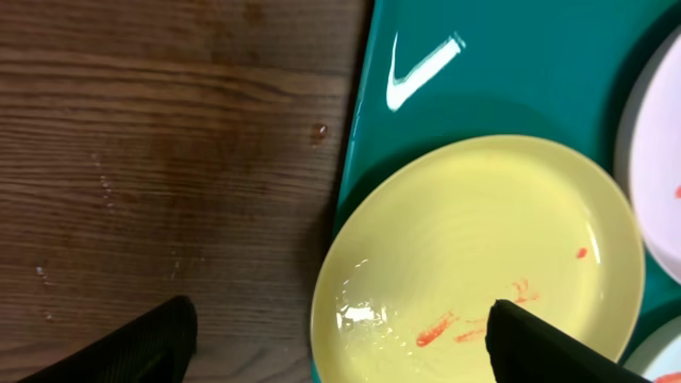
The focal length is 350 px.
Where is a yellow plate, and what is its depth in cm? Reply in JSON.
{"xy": [497, 222], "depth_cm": 19.4}
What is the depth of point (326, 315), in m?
0.188
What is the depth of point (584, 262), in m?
0.203
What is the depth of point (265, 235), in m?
0.195
